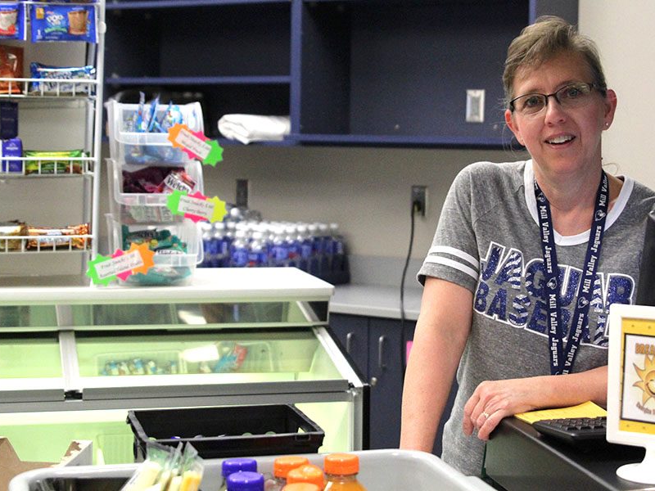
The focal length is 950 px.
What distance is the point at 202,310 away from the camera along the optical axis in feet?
7.31

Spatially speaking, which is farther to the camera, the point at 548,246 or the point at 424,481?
the point at 548,246

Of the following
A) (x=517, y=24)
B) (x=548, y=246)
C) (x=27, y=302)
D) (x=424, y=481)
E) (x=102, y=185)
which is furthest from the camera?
(x=102, y=185)

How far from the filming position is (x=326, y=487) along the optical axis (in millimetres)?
1001

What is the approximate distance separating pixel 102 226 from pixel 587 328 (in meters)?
3.47

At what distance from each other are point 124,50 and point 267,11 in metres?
0.71

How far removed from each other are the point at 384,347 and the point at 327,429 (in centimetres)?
149

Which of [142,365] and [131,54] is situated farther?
[131,54]

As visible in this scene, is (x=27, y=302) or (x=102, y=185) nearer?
(x=27, y=302)

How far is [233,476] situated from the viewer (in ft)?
3.20

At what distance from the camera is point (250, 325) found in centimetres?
226

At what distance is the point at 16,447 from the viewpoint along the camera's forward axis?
2021mm

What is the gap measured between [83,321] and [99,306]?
0.17ft

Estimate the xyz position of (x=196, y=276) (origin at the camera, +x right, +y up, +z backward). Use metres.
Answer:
(-0.34, -0.08, -2.44)

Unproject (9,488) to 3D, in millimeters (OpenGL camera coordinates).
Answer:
(-348, -267, -1041)

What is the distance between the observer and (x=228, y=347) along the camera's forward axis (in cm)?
225

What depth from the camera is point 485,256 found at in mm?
1826

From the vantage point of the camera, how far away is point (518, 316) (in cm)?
179

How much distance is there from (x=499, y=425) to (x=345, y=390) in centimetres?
65

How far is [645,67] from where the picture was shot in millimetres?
3421

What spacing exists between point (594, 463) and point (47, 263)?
170 centimetres

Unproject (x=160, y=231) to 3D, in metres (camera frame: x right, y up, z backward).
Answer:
(-0.40, 0.03, -2.28)

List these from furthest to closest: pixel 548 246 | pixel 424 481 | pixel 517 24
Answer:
pixel 517 24
pixel 548 246
pixel 424 481
